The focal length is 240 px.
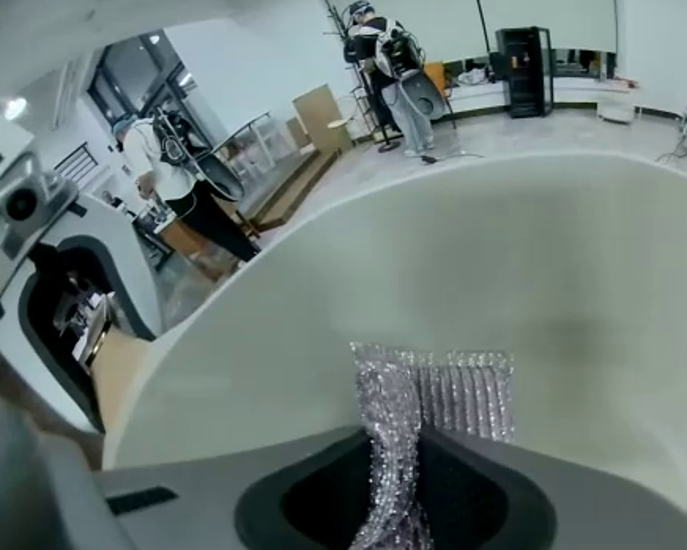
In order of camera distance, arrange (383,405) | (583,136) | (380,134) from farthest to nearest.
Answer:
1. (380,134)
2. (583,136)
3. (383,405)

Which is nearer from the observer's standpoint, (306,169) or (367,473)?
(367,473)

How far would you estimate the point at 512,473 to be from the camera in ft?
0.145

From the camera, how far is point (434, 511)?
0.221 ft

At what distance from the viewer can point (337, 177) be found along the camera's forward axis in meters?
2.927

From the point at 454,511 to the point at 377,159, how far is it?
3104 mm

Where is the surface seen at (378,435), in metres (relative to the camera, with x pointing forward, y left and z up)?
(0.086, -0.012, -0.067)

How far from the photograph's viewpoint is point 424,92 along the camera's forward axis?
83.64 inches

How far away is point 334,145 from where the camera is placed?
348.0cm

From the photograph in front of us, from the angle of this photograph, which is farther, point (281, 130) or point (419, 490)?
point (281, 130)

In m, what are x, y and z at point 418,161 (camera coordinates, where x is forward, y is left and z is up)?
(2.311, -0.723, 1.197)

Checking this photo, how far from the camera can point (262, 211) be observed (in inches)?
113.58

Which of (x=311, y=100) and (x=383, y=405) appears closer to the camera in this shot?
(x=383, y=405)

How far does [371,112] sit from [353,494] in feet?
12.312

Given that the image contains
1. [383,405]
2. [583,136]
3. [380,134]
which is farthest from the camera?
[380,134]

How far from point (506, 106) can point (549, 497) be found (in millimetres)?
3906

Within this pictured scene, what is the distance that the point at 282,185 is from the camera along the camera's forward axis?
3.110 m

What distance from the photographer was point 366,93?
2.805 meters

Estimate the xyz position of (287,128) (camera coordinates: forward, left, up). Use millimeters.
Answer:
(3634, 952, 2305)

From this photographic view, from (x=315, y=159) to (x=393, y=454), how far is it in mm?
3902

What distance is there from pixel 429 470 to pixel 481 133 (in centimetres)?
316.5

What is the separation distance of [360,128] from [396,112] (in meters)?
1.068

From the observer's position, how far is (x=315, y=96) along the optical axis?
121.19 inches
